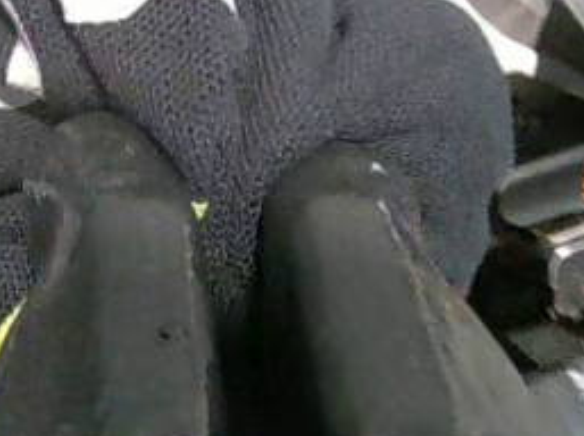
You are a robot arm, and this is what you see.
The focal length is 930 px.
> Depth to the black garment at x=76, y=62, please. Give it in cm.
10
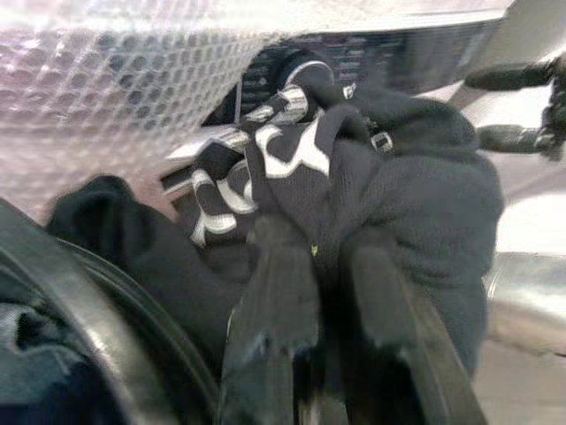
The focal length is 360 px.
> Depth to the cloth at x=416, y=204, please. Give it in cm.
10
